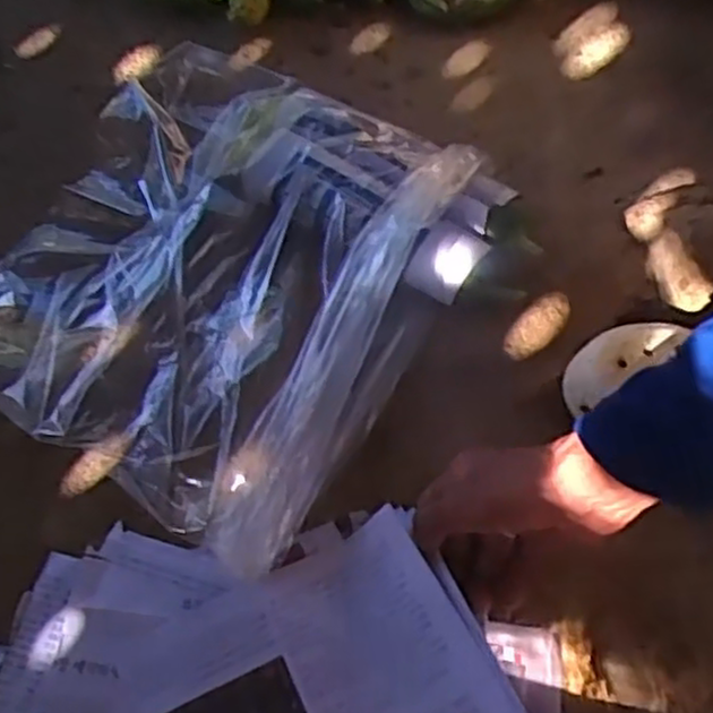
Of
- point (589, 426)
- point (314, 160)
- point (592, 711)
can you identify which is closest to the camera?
point (589, 426)

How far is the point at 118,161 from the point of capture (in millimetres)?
685

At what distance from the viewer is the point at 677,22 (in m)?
0.786

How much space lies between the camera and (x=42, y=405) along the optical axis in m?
0.567

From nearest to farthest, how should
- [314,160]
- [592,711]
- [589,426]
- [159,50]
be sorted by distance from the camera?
1. [589,426]
2. [592,711]
3. [314,160]
4. [159,50]

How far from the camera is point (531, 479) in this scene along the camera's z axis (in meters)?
0.447

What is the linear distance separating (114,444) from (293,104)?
0.302m

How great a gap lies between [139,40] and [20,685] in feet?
1.823

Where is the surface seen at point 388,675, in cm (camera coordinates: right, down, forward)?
(1.9, 18.6, 48.9)

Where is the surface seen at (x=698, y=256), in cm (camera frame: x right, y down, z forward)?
(24.5, -7.2, 61.5)

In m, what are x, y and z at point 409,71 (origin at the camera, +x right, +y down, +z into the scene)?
(0.047, -0.254, 0.760)

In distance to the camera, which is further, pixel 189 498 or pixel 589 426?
pixel 189 498

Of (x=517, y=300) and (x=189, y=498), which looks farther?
(x=517, y=300)

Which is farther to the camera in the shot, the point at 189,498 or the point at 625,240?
the point at 625,240

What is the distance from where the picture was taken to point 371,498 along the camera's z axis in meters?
0.552

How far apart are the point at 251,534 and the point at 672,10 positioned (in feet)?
2.024

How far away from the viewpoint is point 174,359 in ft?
1.936

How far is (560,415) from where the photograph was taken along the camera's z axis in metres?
0.588

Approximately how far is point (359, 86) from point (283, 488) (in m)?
0.394

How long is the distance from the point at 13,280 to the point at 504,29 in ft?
1.581

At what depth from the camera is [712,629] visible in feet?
1.697

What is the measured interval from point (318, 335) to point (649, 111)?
0.394 meters

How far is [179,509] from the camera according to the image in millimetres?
537
